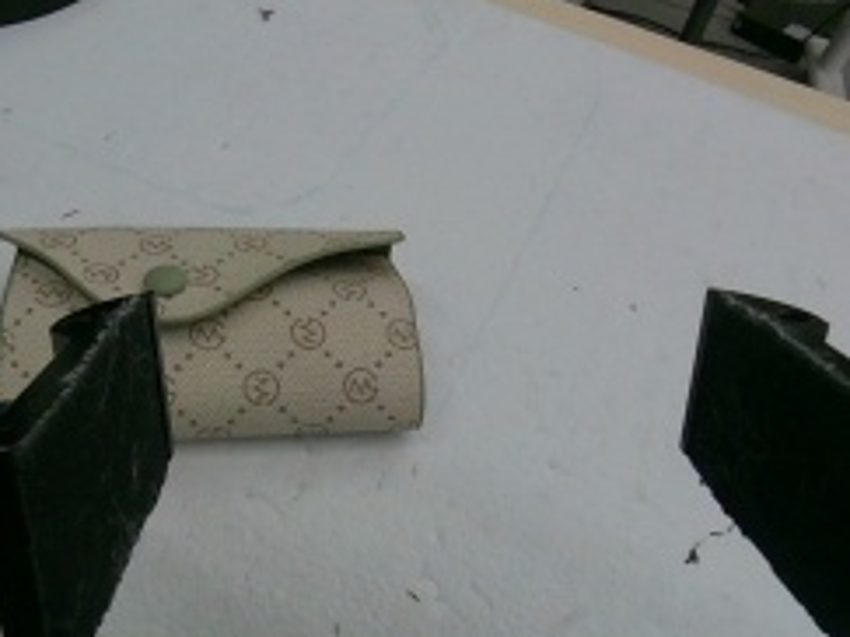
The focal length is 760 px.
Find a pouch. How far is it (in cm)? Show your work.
Pixel: (274, 337)
Edge pixels: (202, 229), (202, 439)
Apparent size = 439 - 229 = 210 px
True size ≈ 5.6 cm
Depth = focal length × true size / apparent size = 760 × 5.6 / 210 = 20.3 cm
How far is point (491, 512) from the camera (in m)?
0.191
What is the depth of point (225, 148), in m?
0.268
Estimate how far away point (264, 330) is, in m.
0.185
